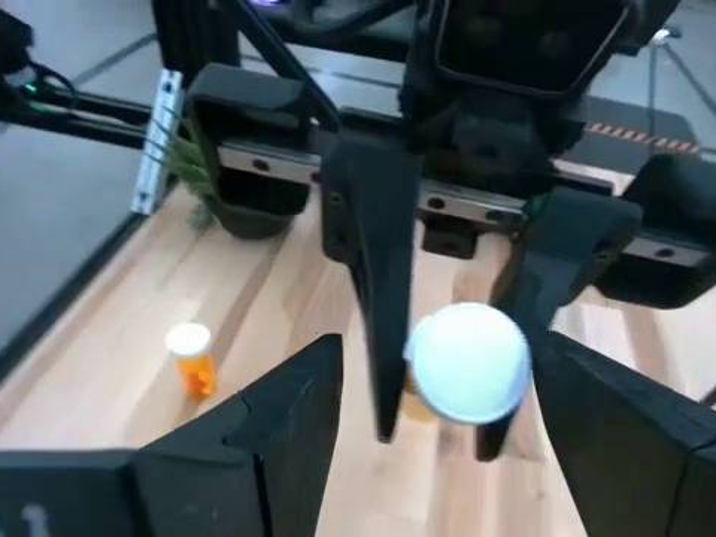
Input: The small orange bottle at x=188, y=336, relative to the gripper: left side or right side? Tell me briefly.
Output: Left, that's it.
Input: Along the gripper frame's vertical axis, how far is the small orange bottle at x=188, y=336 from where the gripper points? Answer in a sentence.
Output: Go 10.1cm down.
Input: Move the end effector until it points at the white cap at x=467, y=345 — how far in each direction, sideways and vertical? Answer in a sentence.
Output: Move the gripper 0.5cm right and 0.3cm up.
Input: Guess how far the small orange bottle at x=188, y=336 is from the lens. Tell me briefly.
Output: 32.8cm from the camera.
